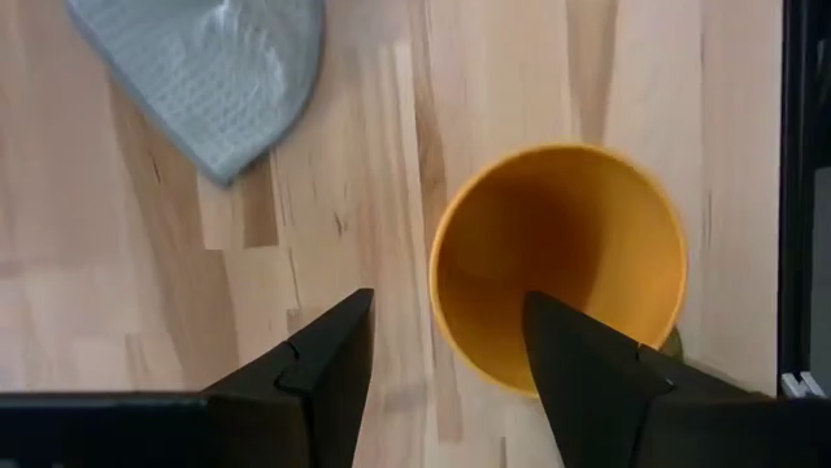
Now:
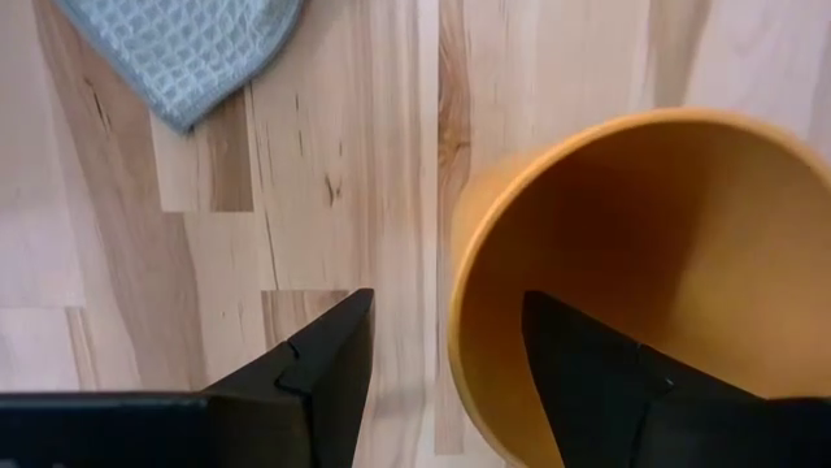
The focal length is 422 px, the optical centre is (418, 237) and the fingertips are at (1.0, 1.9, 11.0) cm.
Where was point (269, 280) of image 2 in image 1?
[292, 300]
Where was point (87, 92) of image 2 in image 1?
[149, 162]
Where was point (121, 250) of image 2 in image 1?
[172, 284]
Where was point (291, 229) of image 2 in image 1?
[309, 258]
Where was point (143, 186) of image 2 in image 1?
[190, 231]
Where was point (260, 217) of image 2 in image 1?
[284, 250]
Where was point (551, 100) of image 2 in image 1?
[503, 144]
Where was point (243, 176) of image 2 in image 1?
[270, 218]
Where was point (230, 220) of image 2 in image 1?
[260, 253]
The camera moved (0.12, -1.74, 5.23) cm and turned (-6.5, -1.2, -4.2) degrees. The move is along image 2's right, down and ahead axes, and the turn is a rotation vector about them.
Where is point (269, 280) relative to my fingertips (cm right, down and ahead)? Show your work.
Match in image 1: (292, 300)
Lens distortion: small
Without the rotation = (292, 300) rotated by (6.5, 1.2, 4.2) degrees = (300, 243)
Parallax in y = 243 - 280 = -37 px
Pixels from centre = 243 - 237 = 6 px
Depth = (focal length * move down - pixels from centre * move ahead) / parallax = (422 * (-1.74) - 6 * 5.23) / (-37) = (-734.28 - 31.38) / (-37) = -765.66 / (-37) = 20.7 cm
Right of the camera = (x - centre x) * depth / focal length = (269 - 418) * 20.7 / 422 = -7.3 cm
Down from the camera = (y - centre y) * depth / focal length = (280 - 237) * 20.7 / 422 = 2.1 cm
Offset = (right, down, depth) - fingertips = (-7.3, 2.1, 20.7) - (1.0, 1.9, 11.0) = (-8.3, 0.2, 9.7) cm
Between the fingers? no
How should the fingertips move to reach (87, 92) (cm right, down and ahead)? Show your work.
Match in image 1: (149, 162)
Lens distortion: small
Without the rotation = (149, 162) rotated by (6.5, 1.2, 4.2) degrees = (162, 93)
Parallax in x = 162 - 87 = 75 px
Pixels from centre = 162 - 418 = -256 px
Depth = (focal length * move right - pixels from centre * move ahead) / parallax = (422 * 0.12 - (-256) * 5.23) / 75 = (50.64 - (-1338.88)) / 75 = 1389.52 / 75 = 18.5 cm
Right of the camera: about -14.7 cm
Down from the camera: about -6.4 cm
Offset = (right, down, depth) - fingertips = (-14.7, -6.4, 18.5) - (1.0, 1.9, 11.0) = (-15.7, -8.3, 7.5) cm
Between the fingers? no
